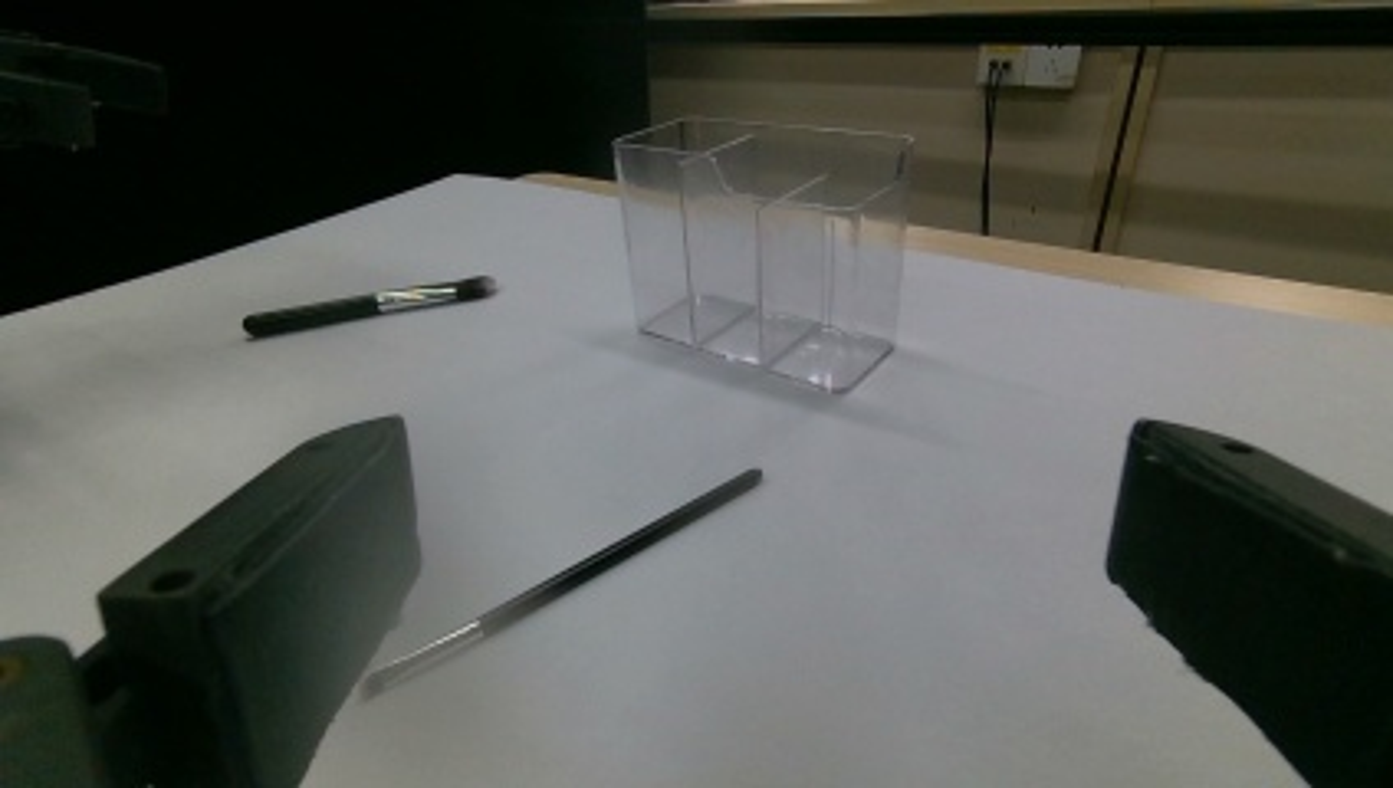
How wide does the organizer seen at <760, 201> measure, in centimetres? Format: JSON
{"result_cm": 13}
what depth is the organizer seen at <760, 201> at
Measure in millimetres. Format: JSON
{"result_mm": 295}
